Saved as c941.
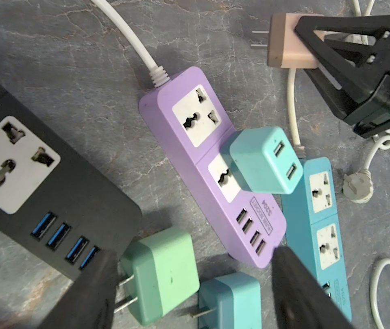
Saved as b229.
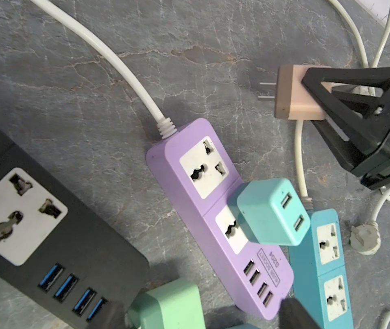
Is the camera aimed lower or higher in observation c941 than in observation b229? lower
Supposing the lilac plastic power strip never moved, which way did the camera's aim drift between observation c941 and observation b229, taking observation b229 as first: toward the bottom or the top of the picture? the bottom
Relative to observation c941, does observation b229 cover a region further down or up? up
